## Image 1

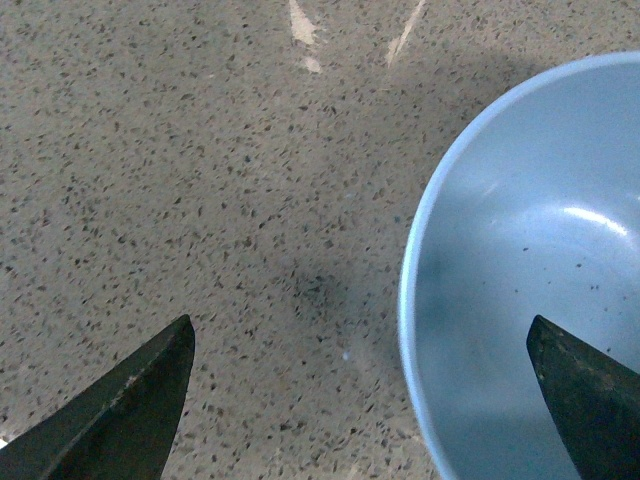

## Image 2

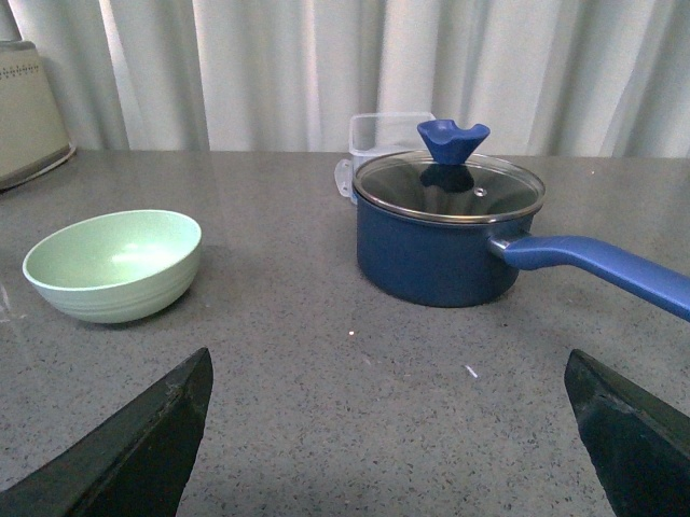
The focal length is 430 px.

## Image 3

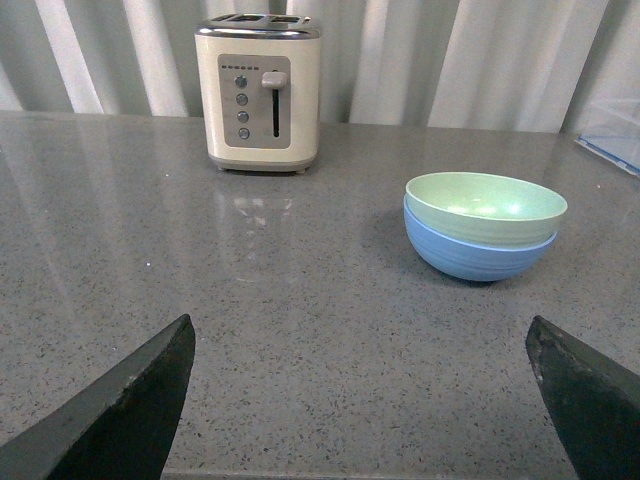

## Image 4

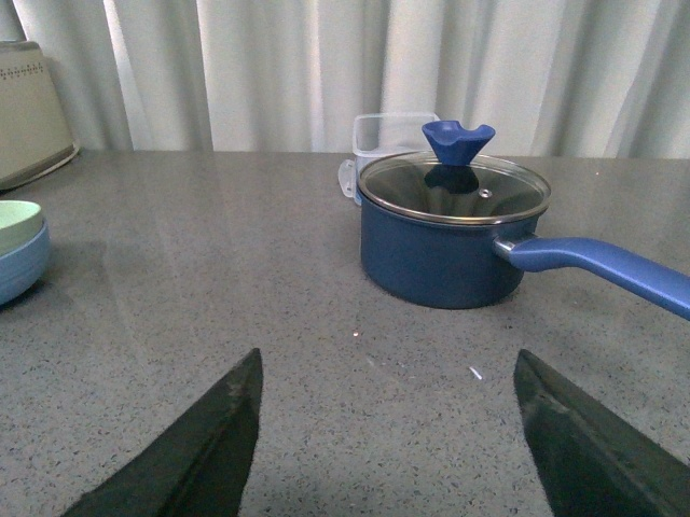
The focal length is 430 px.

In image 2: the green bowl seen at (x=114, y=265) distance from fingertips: 0.382 m
